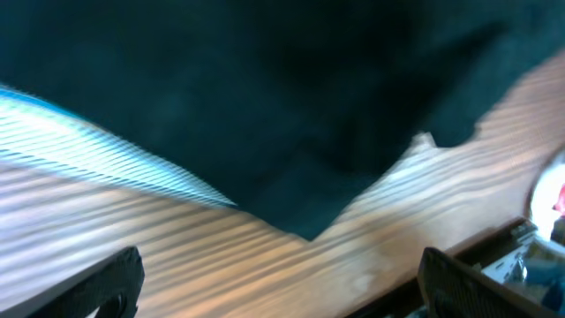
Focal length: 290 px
In its own frame, the gripper should go toward the black cloth at (264, 105) by 0.008 metres left and 0.035 metres up.
